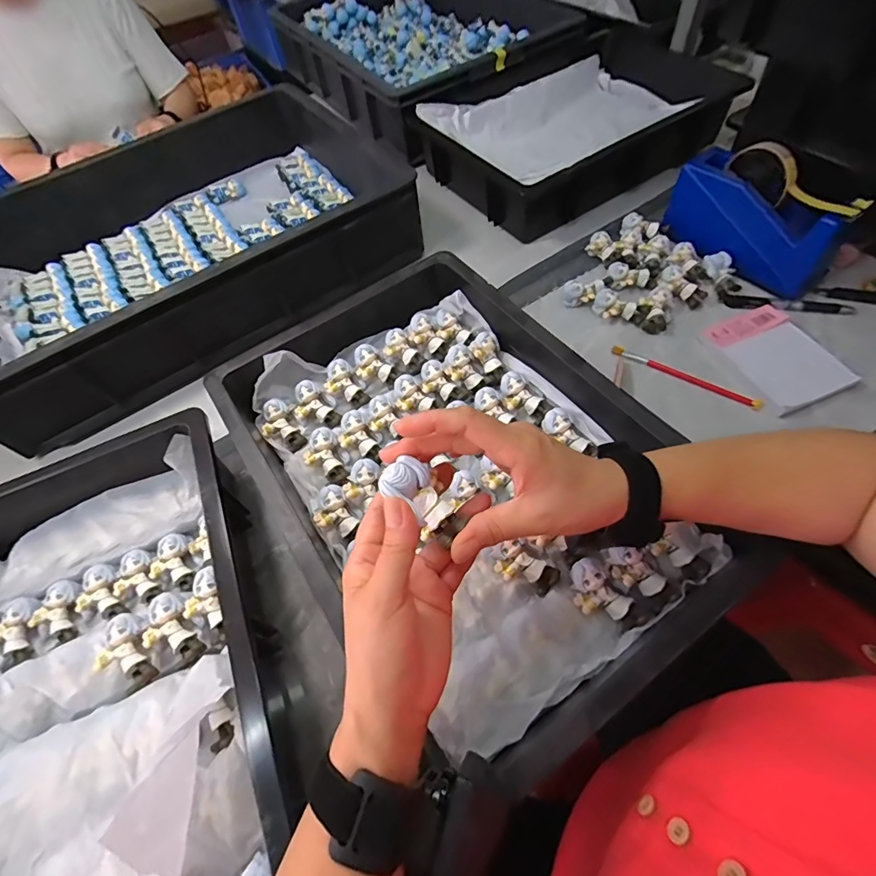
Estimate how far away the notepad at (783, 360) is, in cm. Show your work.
Edges: (705, 331), (860, 379)
True span ≈ 17.8 cm
Span in pixels = √((860 - 705)² + (379 - 331)²) = 162 px
Focal length ≈ 450 px
Distance from the camera = focal length × true span / span in pixels = 450 × 17.8 / 162 = 49.4 cm
